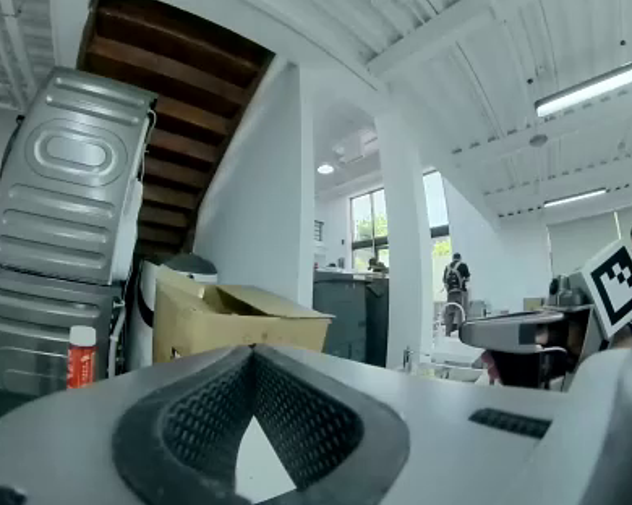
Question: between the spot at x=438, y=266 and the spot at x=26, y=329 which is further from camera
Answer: The spot at x=438, y=266.

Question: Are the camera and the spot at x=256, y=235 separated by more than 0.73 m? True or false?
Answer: True.

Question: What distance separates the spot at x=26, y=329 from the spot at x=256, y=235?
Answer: 1.27 m.

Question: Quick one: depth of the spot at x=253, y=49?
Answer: 1.38 m.

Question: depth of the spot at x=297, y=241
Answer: 1.23 m.

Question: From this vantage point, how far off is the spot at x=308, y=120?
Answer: 1.39 m.

